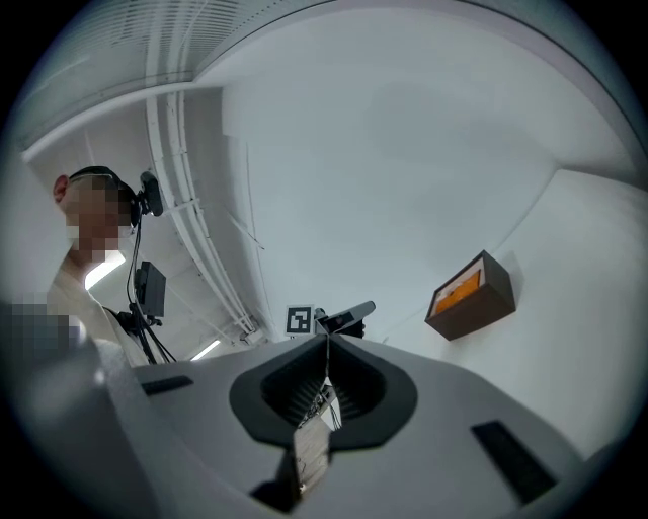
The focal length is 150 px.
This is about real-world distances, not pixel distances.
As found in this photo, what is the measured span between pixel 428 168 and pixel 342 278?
2.447ft

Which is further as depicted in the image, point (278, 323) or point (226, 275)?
point (278, 323)

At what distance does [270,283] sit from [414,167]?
1.899m

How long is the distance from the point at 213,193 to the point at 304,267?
1.849 m

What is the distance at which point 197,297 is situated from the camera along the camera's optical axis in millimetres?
3020

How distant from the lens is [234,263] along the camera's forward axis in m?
2.564

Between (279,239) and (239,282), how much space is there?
8.018 feet

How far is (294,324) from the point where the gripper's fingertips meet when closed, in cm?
24.1

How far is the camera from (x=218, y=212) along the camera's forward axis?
197.2 cm

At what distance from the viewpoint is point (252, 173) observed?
3.340 feet

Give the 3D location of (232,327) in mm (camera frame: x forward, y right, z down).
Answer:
(4145, -3006, 2236)

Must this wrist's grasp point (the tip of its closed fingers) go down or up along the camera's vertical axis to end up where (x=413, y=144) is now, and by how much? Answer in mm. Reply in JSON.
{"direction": "up", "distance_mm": 411}

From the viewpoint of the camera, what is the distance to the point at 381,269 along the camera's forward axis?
747mm

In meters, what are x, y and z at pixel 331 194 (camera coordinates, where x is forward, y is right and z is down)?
(0.699, 0.021, -0.303)

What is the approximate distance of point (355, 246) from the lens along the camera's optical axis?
778 millimetres

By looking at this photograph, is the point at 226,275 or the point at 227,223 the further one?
the point at 226,275

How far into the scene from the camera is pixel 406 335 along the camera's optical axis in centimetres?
72.6

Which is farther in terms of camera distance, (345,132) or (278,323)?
(278,323)

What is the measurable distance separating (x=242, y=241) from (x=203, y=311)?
3.104 metres

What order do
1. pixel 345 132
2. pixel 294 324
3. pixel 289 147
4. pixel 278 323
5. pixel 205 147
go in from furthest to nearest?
1. pixel 278 323
2. pixel 205 147
3. pixel 289 147
4. pixel 345 132
5. pixel 294 324

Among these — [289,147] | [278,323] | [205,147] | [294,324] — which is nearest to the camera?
[294,324]

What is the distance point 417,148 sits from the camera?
381mm

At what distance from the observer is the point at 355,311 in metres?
0.325

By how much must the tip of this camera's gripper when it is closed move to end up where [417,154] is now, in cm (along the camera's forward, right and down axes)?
(28.6, 29.6, -38.2)

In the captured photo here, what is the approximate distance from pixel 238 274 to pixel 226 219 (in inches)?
49.79

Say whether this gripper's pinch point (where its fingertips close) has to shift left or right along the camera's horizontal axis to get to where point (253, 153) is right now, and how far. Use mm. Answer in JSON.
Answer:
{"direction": "left", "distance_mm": 510}

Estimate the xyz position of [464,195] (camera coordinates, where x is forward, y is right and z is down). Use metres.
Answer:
(0.361, 0.426, -0.194)
